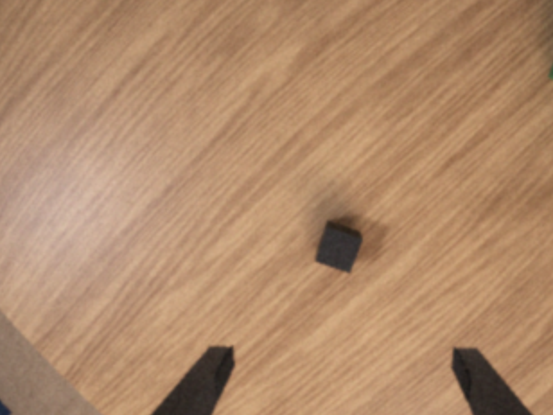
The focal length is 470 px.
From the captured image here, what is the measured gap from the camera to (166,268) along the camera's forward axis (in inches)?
11.32

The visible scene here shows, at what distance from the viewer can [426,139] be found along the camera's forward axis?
0.849 feet

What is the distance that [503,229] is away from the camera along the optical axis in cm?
26.2

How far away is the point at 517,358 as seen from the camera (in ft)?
0.901

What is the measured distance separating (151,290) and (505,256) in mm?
225

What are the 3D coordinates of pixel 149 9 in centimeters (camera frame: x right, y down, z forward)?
(-7.9, -12.0, 26.2)

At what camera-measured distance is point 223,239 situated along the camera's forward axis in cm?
28.1

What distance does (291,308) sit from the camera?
28.4 cm

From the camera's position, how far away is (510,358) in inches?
10.83

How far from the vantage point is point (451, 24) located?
24.6cm

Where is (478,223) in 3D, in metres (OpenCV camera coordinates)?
(0.121, 0.009, 0.263)
